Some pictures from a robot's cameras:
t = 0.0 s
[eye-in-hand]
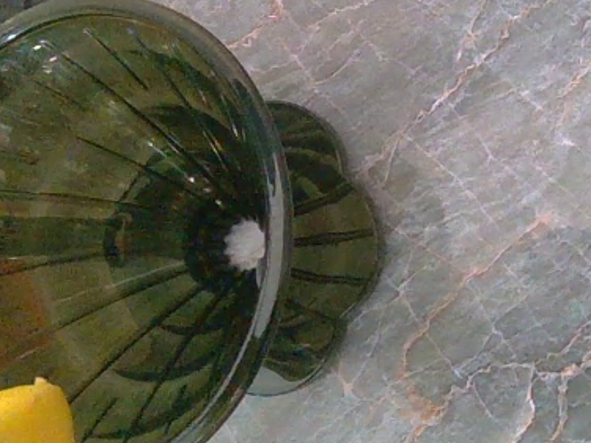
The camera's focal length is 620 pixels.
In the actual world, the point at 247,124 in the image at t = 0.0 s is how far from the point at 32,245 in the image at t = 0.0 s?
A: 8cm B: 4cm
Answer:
A
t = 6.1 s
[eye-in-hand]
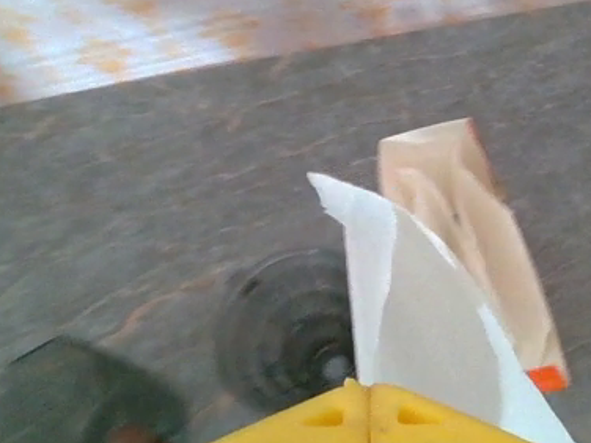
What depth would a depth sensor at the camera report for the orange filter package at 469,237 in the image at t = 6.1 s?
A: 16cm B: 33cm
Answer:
B
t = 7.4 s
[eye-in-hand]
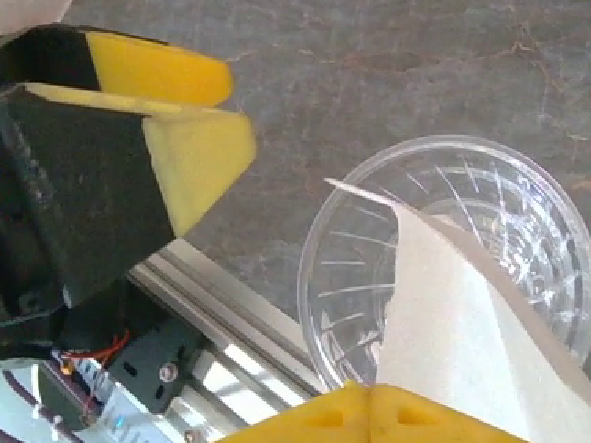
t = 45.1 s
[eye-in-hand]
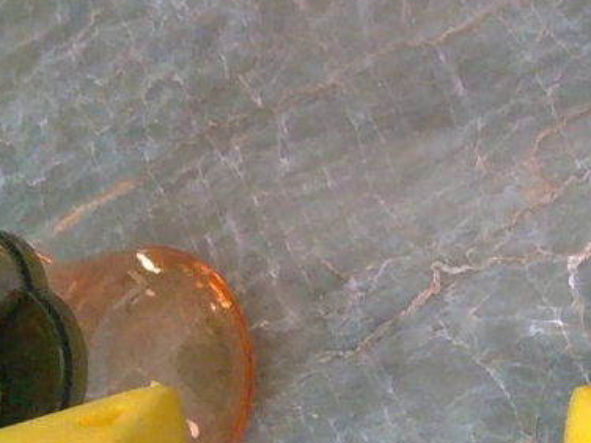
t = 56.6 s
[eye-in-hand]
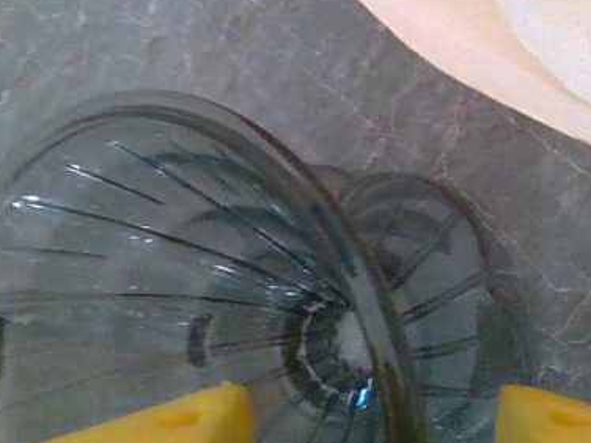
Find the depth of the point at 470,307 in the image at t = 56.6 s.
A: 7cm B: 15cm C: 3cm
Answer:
B
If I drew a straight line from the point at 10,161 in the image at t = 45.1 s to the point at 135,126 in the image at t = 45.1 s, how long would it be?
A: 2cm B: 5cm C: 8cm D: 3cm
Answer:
C
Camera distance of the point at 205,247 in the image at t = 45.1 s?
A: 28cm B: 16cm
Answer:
A
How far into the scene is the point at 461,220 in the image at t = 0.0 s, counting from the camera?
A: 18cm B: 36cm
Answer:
A
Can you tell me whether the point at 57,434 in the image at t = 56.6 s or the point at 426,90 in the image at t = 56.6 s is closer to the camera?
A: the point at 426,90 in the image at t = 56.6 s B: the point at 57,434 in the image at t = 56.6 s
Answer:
B
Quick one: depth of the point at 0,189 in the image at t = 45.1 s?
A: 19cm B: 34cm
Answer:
B
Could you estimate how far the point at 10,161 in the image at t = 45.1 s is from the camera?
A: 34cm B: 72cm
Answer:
A
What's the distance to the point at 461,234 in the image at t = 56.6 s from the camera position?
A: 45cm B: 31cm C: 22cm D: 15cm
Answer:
D
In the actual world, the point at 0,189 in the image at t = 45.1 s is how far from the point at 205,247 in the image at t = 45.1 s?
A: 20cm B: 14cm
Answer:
B
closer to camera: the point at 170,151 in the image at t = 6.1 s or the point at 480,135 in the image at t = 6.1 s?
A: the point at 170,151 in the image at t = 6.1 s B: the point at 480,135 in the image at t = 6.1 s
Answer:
B
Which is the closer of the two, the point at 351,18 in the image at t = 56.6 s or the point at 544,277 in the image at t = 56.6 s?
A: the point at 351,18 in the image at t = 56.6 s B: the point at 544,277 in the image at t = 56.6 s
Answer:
B
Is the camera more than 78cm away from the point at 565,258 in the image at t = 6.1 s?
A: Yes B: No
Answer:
B
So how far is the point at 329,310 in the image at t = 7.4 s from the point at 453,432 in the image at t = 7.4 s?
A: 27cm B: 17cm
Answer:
B
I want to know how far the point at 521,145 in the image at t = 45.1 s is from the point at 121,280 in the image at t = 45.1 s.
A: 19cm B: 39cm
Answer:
A
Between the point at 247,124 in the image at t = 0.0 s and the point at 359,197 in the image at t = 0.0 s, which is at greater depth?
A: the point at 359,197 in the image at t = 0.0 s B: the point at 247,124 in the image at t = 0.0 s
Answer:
A
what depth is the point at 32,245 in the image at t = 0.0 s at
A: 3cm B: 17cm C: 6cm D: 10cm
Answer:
B
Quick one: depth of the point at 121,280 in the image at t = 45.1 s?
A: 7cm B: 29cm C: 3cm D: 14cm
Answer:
B
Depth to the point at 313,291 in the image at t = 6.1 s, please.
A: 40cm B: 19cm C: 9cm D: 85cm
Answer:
A
